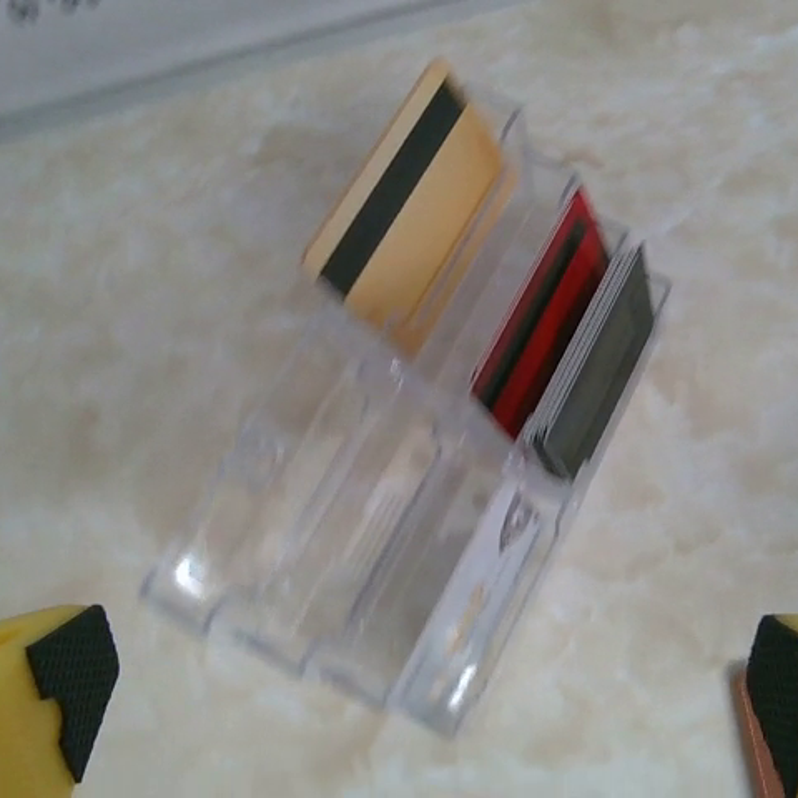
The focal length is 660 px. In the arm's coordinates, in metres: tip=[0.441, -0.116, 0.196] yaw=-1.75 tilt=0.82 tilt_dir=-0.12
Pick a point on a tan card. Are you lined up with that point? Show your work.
Tan card: at (413, 208)
Going straight down, the gripper lands at: (453, 650)
Error right in the image ≈ -0.012 m
Error up in the image ≈ 0.139 m
Image right, in the arm's axes = (cos(yaw), sin(yaw)) = (cos(-1.75), sin(-1.75)) = (-0.178, -0.984)
Image up, in the arm's axes = (-sin(yaw), cos(yaw)) = (0.984, -0.178)
Move = error right × image right + error up × image up = -0.012 × (-0.178, -0.984) + 0.139 × (0.984, -0.178) = (0.139, -0.013) m
New position = tip + move = (0.441, -0.116) + (0.139, -0.013) = (0.580, -0.129) m
Distance to move = √(0.139² + (-0.013)²) = 0.140 m
Lined up (within 0.02 m)? 0.140 ≥ 0.02, so no
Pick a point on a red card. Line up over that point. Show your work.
Red card: at (546, 316)
Going straight down, the gripper lands at: (453, 650)
Error right in the image ≈ 0.036 m
Error up in the image ≈ 0.117 m
Image right, in the arm's axes = (cos(yaw), sin(yaw)) = (cos(-1.75), sin(-1.75)) = (-0.178, -0.984)
Image up, in the arm's axes = (-sin(yaw), cos(yaw)) = (0.984, -0.178)
Move = error right × image right + error up × image up = 0.036 × (-0.178, -0.984) + 0.117 × (0.984, -0.178) = (0.109, -0.056) m
New position = tip + move = (0.441, -0.116) + (0.109, -0.056) = (0.550, -0.172) m
Distance to move = √(0.109² + (-0.056)²) = 0.123 m
Lined up before the move (within 0.02 m)? 0.123 ≥ 0.02, so no
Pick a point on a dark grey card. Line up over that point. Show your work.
Dark grey card: at (596, 374)
Going straight down, the gripper lands at: (453, 650)
Error right in the image ≈ 0.056 m
Error up in the image ≈ 0.102 m
Image right, in the arm's axes = (cos(yaw), sin(yaw)) = (cos(-1.75), sin(-1.75)) = (-0.178, -0.984)
Image up, in the arm's axes = (-sin(yaw), cos(yaw)) = (0.984, -0.178)
Move = error right × image right + error up × image up = 0.056 × (-0.178, -0.984) + 0.102 × (0.984, -0.178) = (0.090, -0.073) m
New position = tip + move = (0.441, -0.116) + (0.090, -0.073) = (0.531, -0.189) m
Distance to move = √(0.090² + (-0.073)²) = 0.116 m
Lined up before the move (within 0.02 m)? 0.116 ≥ 0.02, so no
